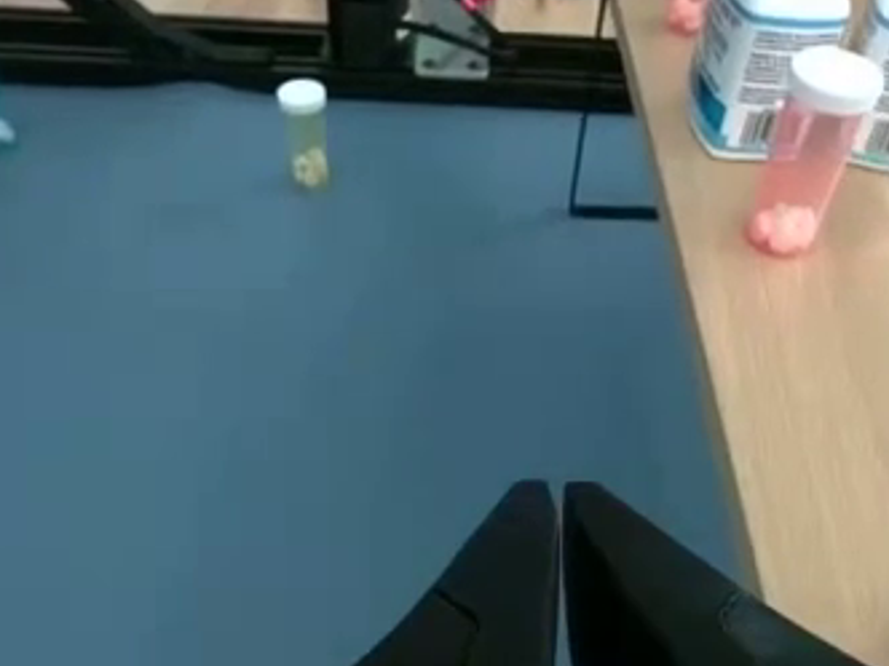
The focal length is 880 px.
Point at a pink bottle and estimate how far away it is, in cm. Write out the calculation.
Location: (834, 92)
Endpoints: (789, 254), (843, 50)
Size in the image = √((843 - 789)² + (254 - 50)²) = 211 px
Physical size ≈ 6.3 cm
Distance from the camera = focal length × physical size / size in the image = 880 × 6.3 / 211 = 26.3 cm
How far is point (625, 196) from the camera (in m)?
0.550
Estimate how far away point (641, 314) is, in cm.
47.9
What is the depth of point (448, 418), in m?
0.424
